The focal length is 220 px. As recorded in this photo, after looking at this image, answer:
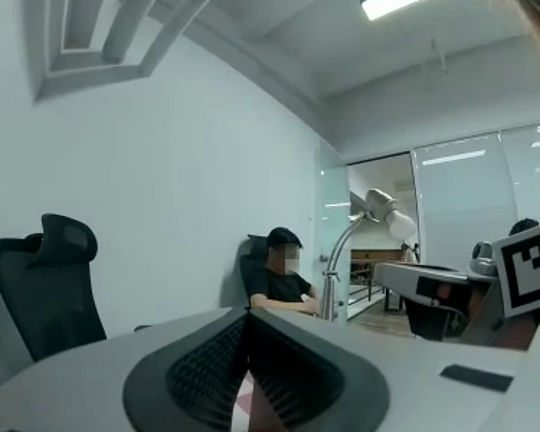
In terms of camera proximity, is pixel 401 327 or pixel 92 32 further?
pixel 401 327

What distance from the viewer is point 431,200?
7.615 feet

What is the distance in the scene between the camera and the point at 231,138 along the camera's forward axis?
1530mm

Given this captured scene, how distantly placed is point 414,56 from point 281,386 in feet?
12.006

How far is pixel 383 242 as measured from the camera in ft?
12.393

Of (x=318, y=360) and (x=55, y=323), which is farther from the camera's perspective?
(x=55, y=323)

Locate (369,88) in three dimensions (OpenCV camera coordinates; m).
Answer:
(1.565, -1.926, 2.930)

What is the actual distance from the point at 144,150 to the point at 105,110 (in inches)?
12.10

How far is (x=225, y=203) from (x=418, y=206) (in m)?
2.309

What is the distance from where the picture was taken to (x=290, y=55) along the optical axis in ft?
8.083

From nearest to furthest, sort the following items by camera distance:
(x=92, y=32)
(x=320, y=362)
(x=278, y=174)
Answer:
(x=320, y=362), (x=92, y=32), (x=278, y=174)

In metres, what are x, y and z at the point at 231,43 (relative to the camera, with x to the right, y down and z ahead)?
(-0.352, -1.713, 1.781)

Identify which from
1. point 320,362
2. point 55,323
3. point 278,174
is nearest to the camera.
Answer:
point 320,362

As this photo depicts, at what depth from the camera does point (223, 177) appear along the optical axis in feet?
4.750

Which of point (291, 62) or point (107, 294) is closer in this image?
point (107, 294)

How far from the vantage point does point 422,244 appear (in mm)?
2322

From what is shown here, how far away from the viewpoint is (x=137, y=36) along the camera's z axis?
3.231 feet

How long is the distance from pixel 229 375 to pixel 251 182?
1599 mm

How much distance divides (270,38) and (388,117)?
1.902 m

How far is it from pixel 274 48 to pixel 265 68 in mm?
412

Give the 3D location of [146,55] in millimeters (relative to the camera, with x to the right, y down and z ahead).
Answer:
(-665, -888, 906)

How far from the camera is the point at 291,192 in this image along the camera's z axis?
2048 millimetres

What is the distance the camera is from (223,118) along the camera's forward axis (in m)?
1.495
